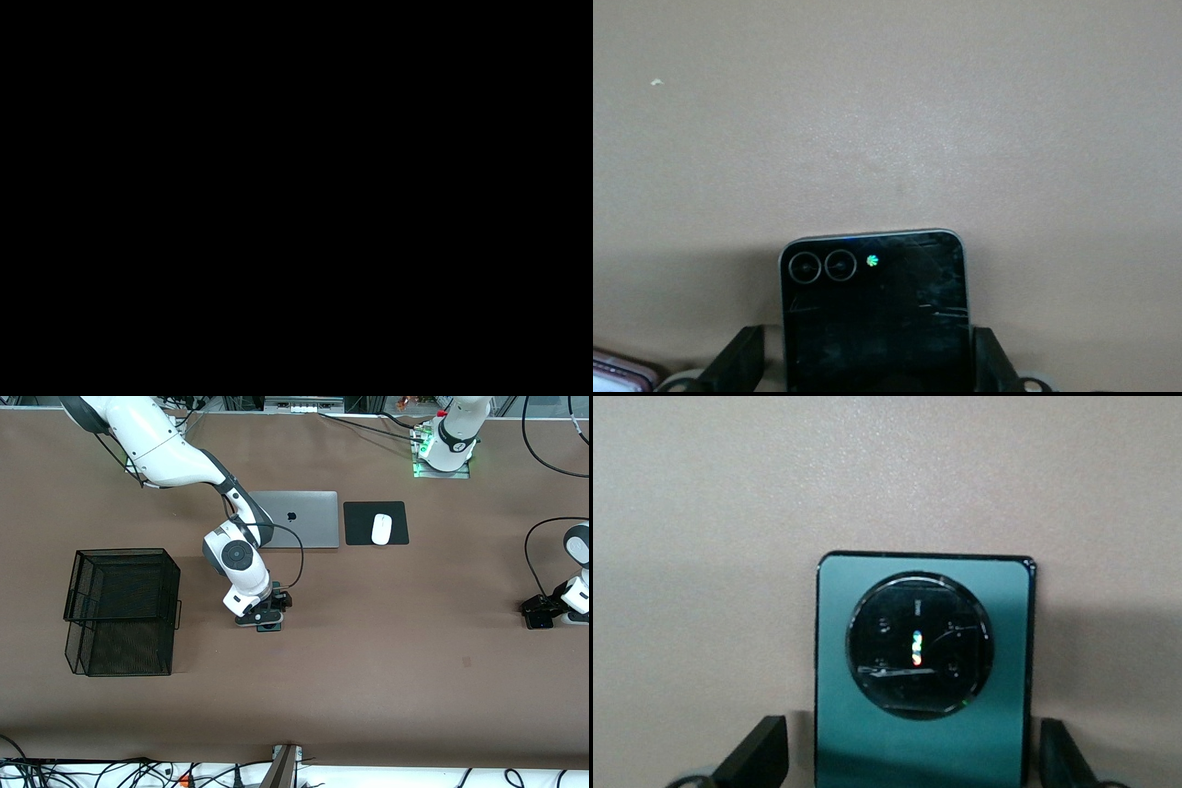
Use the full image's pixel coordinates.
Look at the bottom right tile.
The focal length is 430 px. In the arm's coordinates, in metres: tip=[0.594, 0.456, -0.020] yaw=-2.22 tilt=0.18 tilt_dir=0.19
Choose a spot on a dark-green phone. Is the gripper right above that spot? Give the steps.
Dark-green phone: pixel (920, 748)
Going straight down, the gripper lands at: (916, 728)
Error right in the image: about 0.005 m
Error up in the image: about 0.003 m
Image right, in the arm's axes = (cos(yaw), sin(yaw)) = (cos(-2.22), sin(-2.22)) = (-0.605, -0.797)
Image up, in the arm's axes = (-sin(yaw), cos(yaw)) = (0.797, -0.605)
Move = error right * image right + error up * image up = 0.005 * (-0.605, -0.797) + 0.003 * (0.797, -0.605) = (-0.001, -0.006) m
Goal = tip + move = (0.594, 0.456) + (-0.001, -0.006) = (0.593, 0.450) m
Distance to move = sqrt((-0.001)^2 + (-0.006)^2) = 0.006 m
Lined up (within 0.02 m)? 0.006 < 0.02, so yes
